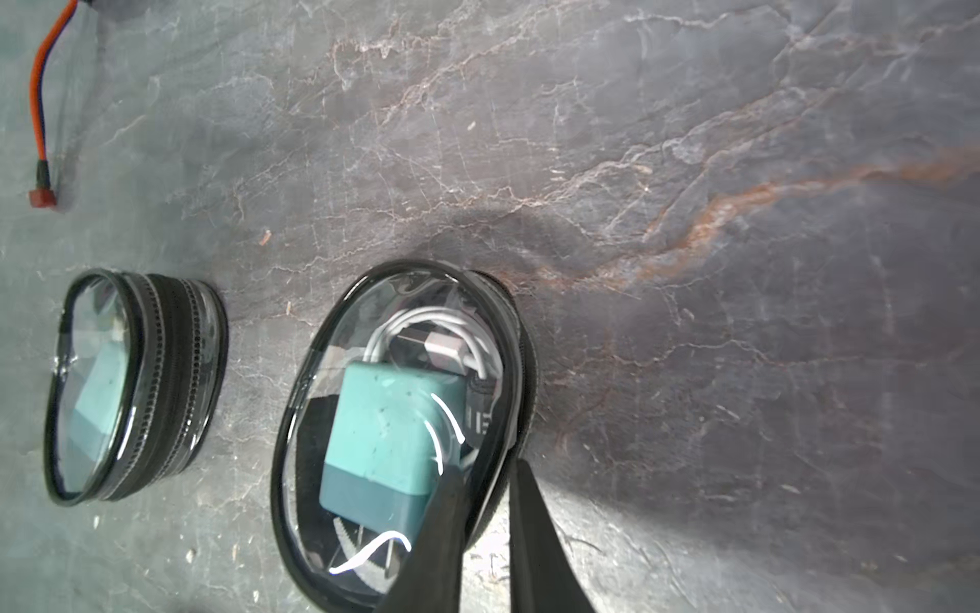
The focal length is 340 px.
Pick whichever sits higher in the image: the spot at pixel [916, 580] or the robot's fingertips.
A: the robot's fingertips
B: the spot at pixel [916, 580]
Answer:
A
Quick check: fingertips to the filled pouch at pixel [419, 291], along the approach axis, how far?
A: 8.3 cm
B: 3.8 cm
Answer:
B
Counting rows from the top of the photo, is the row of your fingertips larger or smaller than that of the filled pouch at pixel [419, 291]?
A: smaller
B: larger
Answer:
B
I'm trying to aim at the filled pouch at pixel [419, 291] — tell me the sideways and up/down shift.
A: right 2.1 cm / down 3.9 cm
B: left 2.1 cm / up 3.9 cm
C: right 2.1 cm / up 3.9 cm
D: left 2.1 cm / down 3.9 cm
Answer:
B
